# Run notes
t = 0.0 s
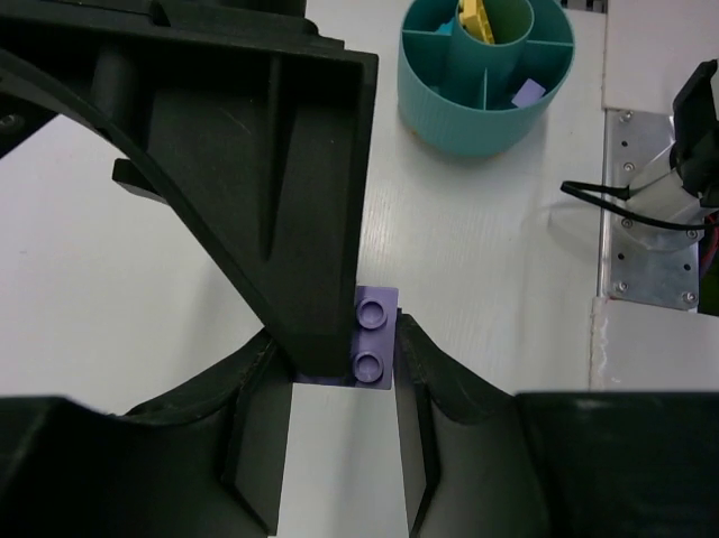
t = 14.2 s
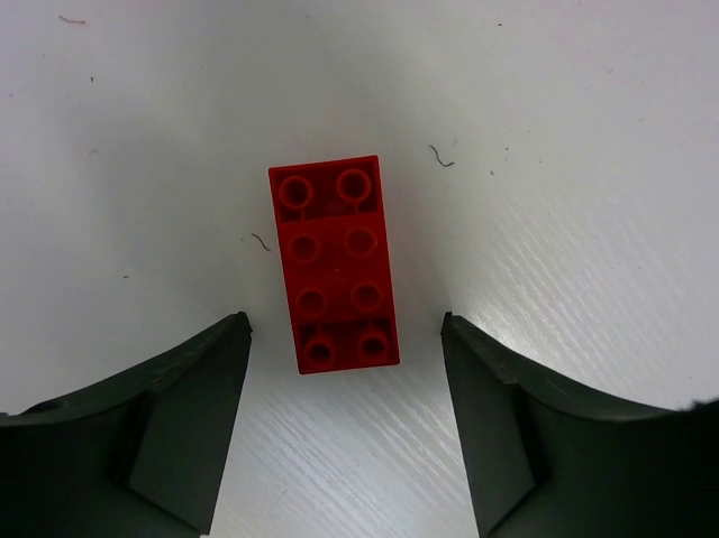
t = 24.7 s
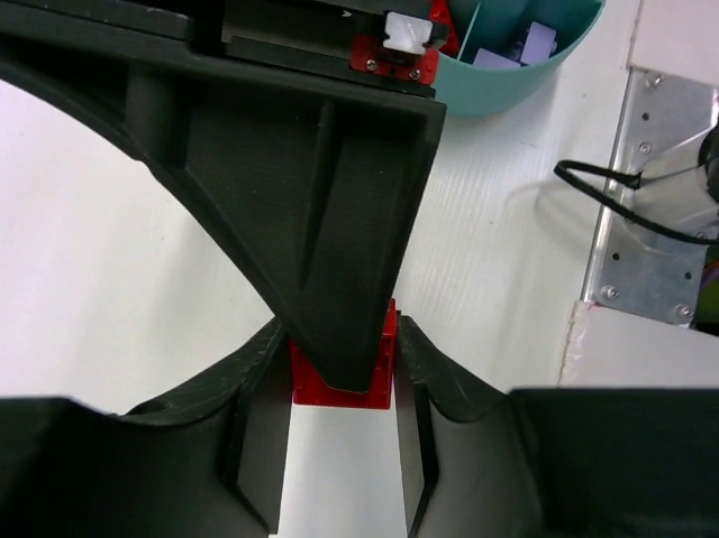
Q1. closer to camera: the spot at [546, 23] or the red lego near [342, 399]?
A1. the red lego near [342, 399]

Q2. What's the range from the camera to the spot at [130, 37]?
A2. about 8.2 centimetres

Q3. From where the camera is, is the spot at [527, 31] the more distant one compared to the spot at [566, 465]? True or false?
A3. true

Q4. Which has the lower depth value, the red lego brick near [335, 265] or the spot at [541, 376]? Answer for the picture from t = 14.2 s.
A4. the spot at [541, 376]

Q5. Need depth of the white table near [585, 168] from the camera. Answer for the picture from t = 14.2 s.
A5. about 14.3 centimetres

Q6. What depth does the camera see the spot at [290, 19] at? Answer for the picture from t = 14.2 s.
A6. about 13.5 centimetres

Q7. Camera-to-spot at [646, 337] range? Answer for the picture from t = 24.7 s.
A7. about 34.8 centimetres

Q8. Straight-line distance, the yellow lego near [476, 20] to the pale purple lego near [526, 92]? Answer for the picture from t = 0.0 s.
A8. about 8.8 centimetres

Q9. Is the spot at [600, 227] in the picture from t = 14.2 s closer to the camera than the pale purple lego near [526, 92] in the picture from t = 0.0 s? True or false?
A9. true

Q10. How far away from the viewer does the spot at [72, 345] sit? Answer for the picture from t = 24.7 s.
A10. about 34.3 centimetres

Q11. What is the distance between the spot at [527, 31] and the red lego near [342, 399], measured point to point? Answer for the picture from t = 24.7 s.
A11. about 29.9 centimetres

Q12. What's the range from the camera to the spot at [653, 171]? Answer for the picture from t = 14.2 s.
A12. about 14.3 centimetres

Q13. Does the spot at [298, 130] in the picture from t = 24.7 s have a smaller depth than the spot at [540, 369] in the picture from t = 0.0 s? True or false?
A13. true

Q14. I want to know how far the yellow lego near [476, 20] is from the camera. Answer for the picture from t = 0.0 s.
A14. about 33.9 centimetres

